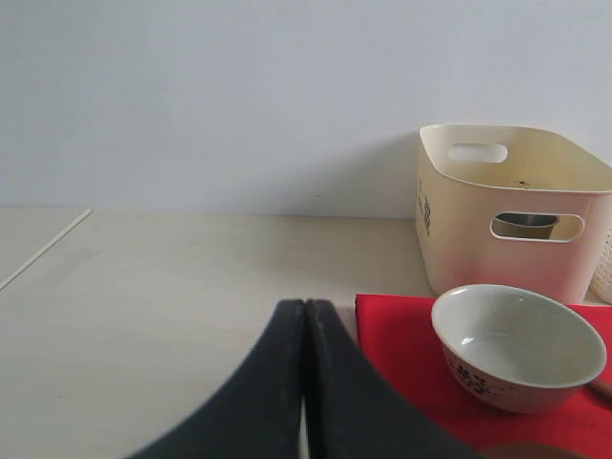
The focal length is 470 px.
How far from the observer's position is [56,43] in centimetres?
62.7

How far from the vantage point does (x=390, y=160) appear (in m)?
0.666

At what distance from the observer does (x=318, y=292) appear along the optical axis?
20.68 inches

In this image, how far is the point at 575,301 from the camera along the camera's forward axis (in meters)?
0.497

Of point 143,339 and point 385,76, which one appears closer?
point 143,339

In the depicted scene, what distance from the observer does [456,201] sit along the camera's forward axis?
1.527 ft

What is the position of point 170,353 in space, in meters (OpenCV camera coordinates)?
(-0.123, 0.134, 0.436)

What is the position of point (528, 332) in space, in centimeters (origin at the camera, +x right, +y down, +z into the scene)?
(19.6, 10.8, 41.5)

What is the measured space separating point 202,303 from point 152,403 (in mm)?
136

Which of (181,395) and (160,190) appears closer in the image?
(181,395)

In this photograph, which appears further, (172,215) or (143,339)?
(172,215)

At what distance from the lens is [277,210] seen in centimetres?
71.0

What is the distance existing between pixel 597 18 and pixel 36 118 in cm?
74.3

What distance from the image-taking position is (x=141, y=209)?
722 mm

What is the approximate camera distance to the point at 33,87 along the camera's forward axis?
2.141 feet

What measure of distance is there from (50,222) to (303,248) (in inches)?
14.72

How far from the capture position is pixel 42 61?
2.093 feet

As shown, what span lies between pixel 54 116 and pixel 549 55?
0.665m

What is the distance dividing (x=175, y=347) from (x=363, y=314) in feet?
0.601

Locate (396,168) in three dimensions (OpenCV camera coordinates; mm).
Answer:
(131, -56, 669)

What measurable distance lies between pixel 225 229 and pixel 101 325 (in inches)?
9.17
